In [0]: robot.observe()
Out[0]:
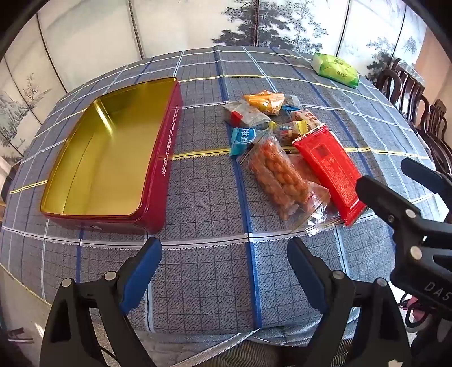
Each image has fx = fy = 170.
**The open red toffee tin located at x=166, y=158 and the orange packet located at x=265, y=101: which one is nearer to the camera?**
open red toffee tin

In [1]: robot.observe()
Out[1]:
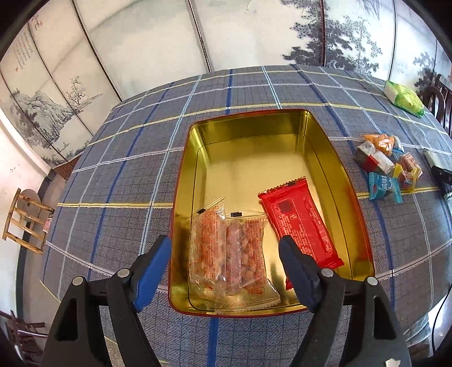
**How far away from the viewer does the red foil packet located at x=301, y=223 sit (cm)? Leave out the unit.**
16.4

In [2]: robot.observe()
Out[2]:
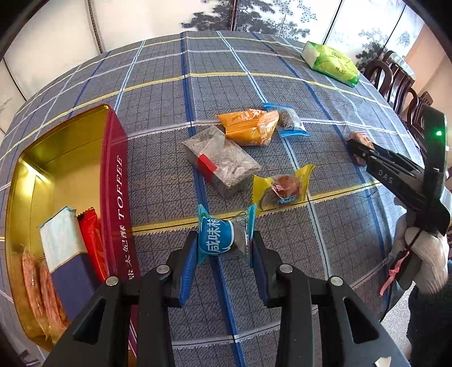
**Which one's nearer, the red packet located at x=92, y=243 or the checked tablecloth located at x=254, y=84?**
red packet

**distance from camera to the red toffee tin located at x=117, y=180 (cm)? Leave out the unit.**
12.5

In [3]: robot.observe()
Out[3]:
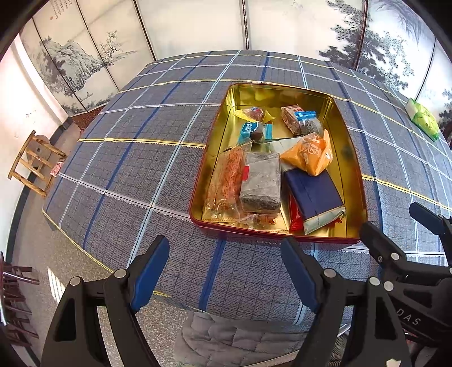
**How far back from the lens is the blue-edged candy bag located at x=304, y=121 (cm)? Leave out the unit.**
20.7

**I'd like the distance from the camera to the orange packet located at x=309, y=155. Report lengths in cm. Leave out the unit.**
15.1

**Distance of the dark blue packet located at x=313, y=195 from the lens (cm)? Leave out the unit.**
16.3

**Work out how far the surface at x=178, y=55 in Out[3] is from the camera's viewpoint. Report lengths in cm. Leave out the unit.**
65.0

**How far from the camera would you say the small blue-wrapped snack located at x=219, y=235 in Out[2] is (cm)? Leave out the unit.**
11.1

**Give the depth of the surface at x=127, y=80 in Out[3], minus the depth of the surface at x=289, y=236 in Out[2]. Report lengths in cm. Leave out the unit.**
71.7

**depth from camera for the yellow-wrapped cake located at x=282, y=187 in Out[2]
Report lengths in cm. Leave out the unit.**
13.2

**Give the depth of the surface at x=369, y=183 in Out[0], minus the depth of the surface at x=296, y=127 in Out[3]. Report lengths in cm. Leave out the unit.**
-14.7

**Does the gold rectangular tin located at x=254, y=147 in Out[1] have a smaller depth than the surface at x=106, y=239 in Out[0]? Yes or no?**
no

